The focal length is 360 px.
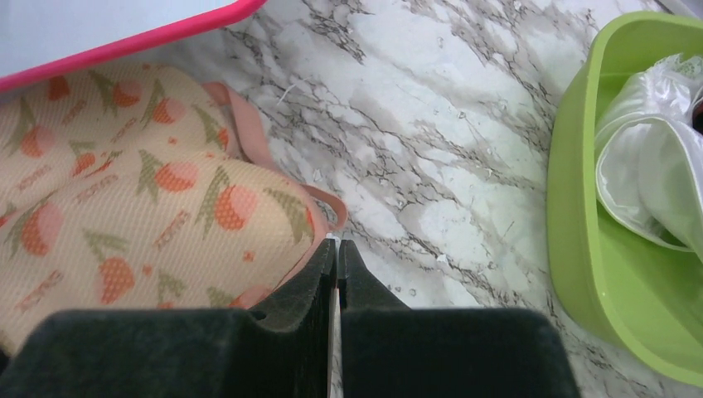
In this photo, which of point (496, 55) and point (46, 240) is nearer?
point (46, 240)

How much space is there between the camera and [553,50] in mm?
363

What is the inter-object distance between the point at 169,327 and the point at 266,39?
1.105ft

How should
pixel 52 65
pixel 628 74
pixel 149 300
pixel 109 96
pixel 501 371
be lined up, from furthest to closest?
pixel 628 74, pixel 109 96, pixel 52 65, pixel 149 300, pixel 501 371

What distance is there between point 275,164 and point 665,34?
1.092 ft

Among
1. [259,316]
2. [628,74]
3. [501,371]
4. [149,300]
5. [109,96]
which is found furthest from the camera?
[628,74]

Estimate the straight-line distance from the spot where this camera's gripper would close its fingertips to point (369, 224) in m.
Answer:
0.144

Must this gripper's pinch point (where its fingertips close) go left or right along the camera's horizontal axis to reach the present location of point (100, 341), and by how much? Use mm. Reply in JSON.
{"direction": "left", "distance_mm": 16}

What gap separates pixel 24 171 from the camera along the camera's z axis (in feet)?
0.807

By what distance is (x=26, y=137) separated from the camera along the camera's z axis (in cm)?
25.5

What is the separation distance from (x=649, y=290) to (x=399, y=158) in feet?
0.793

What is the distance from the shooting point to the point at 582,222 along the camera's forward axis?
234 millimetres

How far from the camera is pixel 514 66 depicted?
35.1cm

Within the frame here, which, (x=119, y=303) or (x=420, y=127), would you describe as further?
(x=420, y=127)

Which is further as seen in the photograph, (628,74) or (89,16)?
(628,74)

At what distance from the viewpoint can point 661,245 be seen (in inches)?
12.39

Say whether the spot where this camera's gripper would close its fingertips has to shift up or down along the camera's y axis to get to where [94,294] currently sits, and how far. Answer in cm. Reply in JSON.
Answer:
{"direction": "down", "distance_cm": 2.5}

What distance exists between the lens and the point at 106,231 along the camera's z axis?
0.560ft

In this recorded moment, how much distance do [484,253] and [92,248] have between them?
0.267 m

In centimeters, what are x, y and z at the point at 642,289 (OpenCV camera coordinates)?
(24.7, 7.5, 30.4)

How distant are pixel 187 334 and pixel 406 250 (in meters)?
0.266

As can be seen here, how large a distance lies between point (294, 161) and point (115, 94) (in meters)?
0.144

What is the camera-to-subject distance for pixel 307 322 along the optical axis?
2.57 inches

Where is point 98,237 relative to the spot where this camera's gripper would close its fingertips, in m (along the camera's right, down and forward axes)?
(-0.116, -0.001, 0.021)

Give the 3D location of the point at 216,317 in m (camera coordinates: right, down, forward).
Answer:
(-0.013, 0.011, 0.033)

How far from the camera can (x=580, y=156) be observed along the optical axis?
24.5 cm

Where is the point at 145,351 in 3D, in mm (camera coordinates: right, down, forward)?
(-18, 13, 31)
